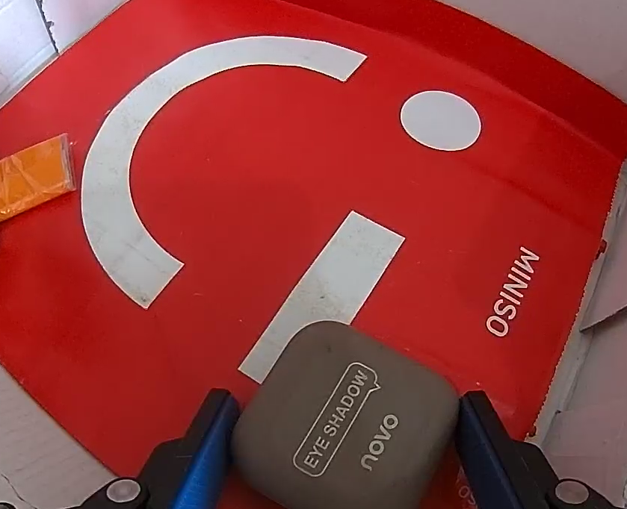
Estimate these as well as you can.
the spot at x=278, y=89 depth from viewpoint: 7.0 inches.
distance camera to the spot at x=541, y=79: 6.3 inches.
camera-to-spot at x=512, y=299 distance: 5.4 inches.
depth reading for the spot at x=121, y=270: 5.6 inches.
